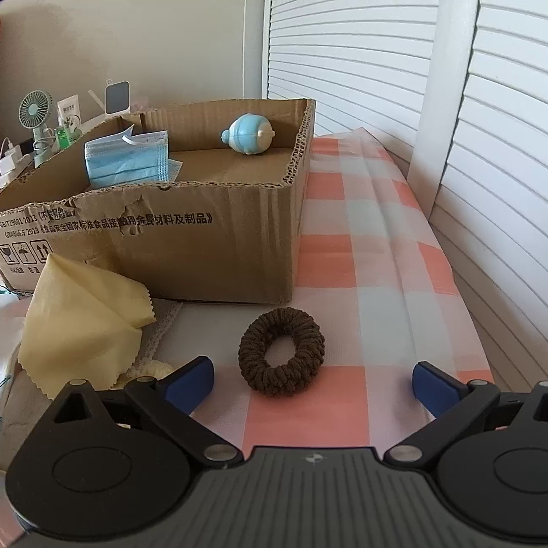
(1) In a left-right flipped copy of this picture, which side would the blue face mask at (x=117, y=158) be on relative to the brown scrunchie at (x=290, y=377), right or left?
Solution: right
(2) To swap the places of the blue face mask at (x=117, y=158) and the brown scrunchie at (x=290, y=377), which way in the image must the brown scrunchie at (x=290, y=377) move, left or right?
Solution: left
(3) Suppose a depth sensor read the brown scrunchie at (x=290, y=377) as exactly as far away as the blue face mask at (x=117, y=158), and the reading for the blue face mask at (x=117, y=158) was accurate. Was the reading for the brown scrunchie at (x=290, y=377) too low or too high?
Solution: too high
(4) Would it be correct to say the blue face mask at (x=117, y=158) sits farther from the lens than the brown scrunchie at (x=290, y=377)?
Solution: yes
